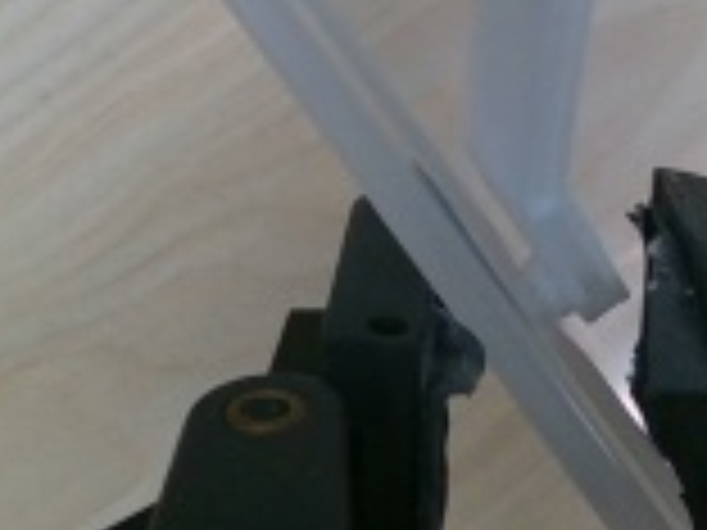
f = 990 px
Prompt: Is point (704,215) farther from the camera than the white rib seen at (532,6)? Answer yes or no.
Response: no

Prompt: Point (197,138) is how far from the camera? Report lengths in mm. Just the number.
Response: 175

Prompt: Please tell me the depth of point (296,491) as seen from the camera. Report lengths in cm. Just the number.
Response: 6.7

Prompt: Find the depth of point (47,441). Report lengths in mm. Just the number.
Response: 181

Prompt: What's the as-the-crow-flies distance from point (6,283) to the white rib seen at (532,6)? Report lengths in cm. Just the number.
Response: 10.4

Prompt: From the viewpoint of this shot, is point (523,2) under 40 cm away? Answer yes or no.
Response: yes

